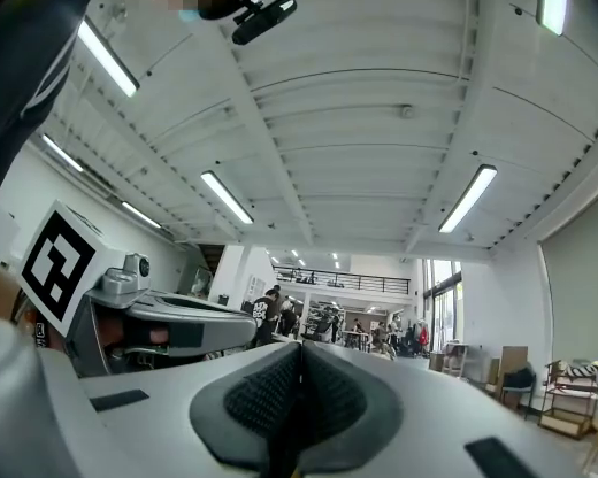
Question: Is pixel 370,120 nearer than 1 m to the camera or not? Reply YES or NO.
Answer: NO

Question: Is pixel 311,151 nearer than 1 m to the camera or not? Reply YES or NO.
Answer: NO

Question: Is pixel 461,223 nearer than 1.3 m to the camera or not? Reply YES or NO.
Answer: NO

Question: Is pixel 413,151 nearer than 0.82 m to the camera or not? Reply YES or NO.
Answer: NO

